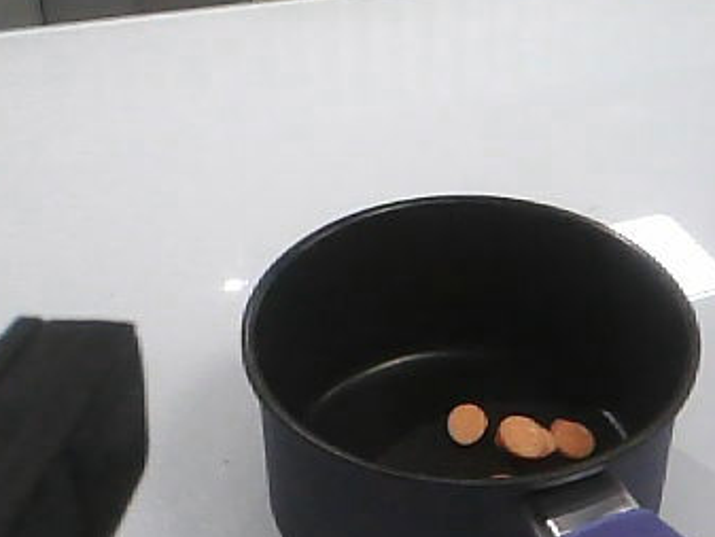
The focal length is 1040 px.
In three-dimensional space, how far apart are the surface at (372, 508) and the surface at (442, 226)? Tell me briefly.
About 14.3 cm, straight-line.

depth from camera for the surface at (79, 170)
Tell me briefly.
64.2 cm from the camera.

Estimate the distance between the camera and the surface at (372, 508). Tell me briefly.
It's 34.4 cm away.

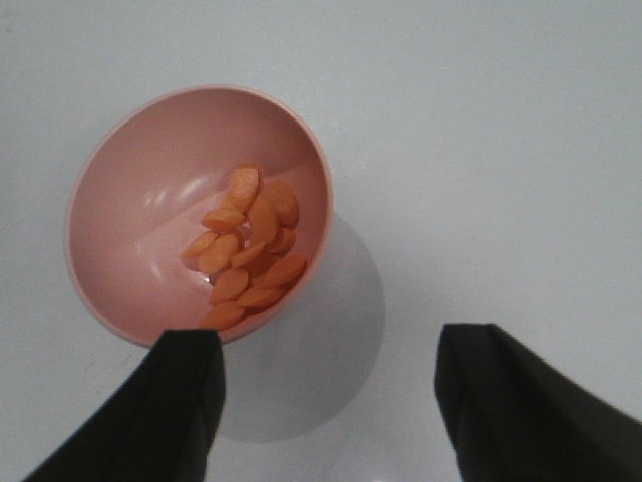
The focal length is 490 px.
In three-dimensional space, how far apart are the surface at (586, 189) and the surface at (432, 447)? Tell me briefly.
About 15.8 cm, straight-line.

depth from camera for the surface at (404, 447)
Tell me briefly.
24.8 cm from the camera.

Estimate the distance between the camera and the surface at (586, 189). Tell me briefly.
It's 26.9 cm away.

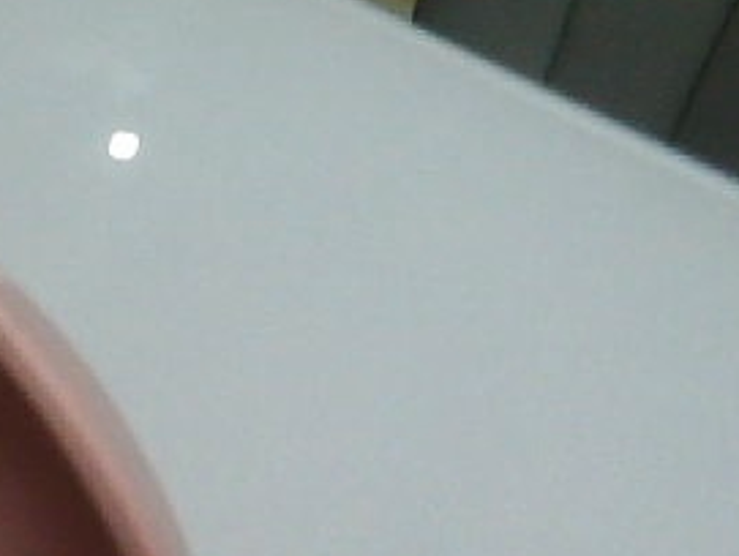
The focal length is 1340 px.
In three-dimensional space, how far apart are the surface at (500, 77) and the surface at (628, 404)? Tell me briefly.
About 21.9 cm, straight-line.

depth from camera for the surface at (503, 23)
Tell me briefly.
104.9 cm from the camera.

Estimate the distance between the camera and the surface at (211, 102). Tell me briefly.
It's 60.0 cm away.

